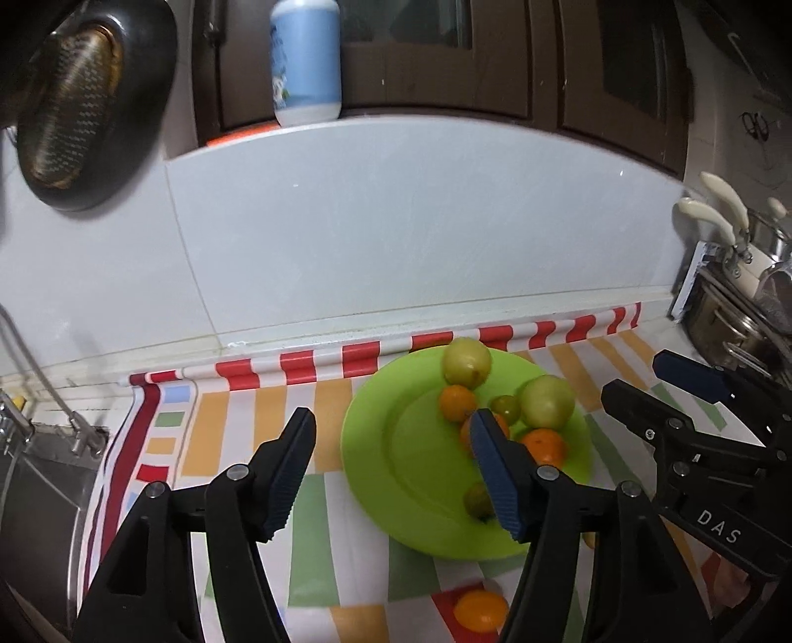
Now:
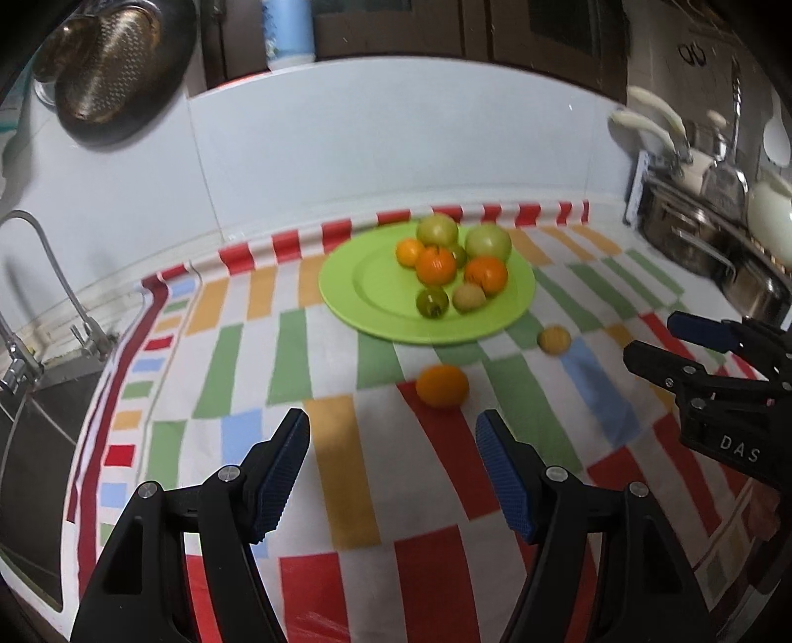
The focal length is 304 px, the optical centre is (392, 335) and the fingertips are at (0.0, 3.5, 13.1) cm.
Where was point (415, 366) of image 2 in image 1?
[454, 576]
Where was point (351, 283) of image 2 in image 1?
[380, 437]
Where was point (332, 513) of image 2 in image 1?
out of view
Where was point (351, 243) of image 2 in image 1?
[379, 371]
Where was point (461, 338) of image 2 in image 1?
[509, 554]
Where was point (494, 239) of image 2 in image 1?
[555, 400]
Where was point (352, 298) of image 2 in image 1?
[383, 480]
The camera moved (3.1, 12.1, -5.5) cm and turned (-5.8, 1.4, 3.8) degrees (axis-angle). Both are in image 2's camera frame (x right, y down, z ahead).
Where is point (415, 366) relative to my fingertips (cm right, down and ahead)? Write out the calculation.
In image 1: (454, 576)
Lens distortion: too large to triangulate
Depth ≈ 23.2 cm
Right of the camera = (x - centre x) × depth / focal length = (415 - 392) × 23.2 / 304 = 1.8 cm
Down from the camera = (y - centre y) × depth / focal length = (366 - 335) × 23.2 / 304 = 2.4 cm
From the fingertips = (right, down, depth) - fingertips = (1.8, 2.4, 23.2) - (0.0, 3.5, 13.1) = (1.8, -1.1, 10.1) cm
Between the fingers? no
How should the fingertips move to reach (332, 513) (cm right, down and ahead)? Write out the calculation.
In image 1: out of view, so can't triangulate
Depth ≈ 15.3 cm
Right of the camera ≈ -3.5 cm
Down from the camera ≈ 10.3 cm
From the fingertips = (right, down, depth) - fingertips = (-3.5, 10.3, 15.3) - (0.0, 3.5, 13.1) = (-3.5, 6.8, 2.2) cm
Between the fingers? no
